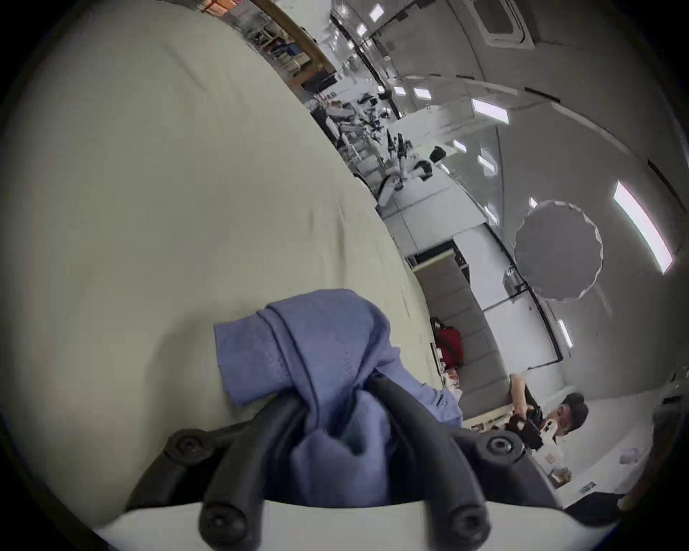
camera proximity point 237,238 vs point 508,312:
point 237,238
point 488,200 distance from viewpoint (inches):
282.8
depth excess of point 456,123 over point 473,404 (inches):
136.8
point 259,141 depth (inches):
8.0
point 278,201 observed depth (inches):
7.5
